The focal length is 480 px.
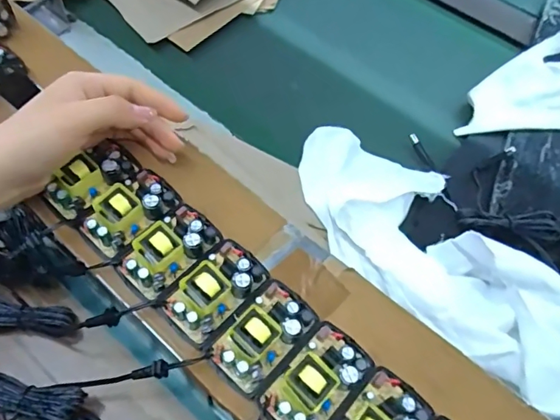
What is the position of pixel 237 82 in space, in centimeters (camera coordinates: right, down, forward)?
(-4.6, -13.5, 50.8)

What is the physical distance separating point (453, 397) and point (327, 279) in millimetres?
106

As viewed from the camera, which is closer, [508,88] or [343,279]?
[343,279]

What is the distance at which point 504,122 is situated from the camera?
0.474m

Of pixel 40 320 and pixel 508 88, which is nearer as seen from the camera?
pixel 40 320

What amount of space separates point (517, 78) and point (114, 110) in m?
0.388

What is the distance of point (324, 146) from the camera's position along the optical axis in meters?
0.427

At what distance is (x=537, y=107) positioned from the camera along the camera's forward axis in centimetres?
47.8

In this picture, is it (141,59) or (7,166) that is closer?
(7,166)

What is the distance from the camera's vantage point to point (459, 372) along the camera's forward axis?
1.031 ft

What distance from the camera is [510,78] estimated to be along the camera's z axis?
0.485 metres

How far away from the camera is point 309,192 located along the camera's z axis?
41.1 centimetres

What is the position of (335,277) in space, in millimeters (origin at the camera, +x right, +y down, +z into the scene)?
(38, 46, 337)

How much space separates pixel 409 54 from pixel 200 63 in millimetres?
243

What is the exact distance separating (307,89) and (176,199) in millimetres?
230

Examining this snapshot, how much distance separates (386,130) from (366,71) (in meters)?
0.100

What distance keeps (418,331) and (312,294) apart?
0.233ft

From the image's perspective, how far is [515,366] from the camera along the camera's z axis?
12.97 inches

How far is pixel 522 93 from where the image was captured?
1.580 feet

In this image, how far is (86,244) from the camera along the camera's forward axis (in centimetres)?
33.6

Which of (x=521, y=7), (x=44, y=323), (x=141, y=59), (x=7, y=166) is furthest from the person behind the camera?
(x=521, y=7)

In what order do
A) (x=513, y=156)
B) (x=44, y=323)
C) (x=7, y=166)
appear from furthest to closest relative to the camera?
1. (x=513, y=156)
2. (x=44, y=323)
3. (x=7, y=166)

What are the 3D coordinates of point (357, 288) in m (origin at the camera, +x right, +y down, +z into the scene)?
(0.052, 0.053, 0.334)
